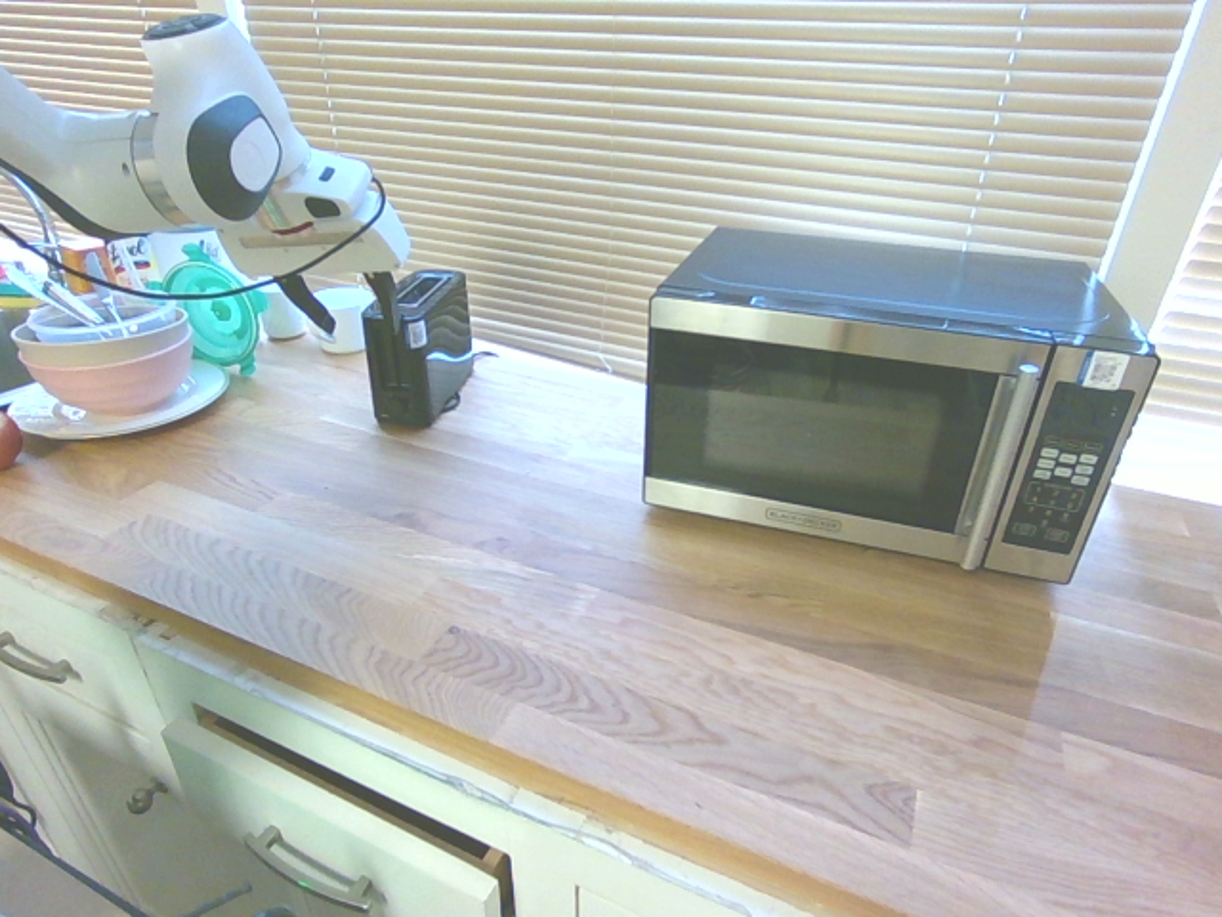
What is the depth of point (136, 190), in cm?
59.9
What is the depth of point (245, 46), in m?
0.636
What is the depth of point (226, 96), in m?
0.610
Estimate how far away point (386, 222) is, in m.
0.752
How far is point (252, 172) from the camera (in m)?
0.621
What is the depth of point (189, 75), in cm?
59.7
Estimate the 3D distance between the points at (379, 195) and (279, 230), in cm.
10.5
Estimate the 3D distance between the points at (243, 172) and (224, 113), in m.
0.044
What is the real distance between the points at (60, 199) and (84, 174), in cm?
3.3
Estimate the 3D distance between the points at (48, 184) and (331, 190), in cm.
21.6
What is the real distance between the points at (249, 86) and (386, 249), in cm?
17.9
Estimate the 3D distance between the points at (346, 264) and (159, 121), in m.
0.228
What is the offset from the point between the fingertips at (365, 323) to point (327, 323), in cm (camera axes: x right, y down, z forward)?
-4.3, 0.1, -0.4
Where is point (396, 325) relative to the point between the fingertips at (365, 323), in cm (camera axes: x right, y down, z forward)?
4.2, 0.6, -2.3
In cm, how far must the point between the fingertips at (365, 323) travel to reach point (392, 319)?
5.0
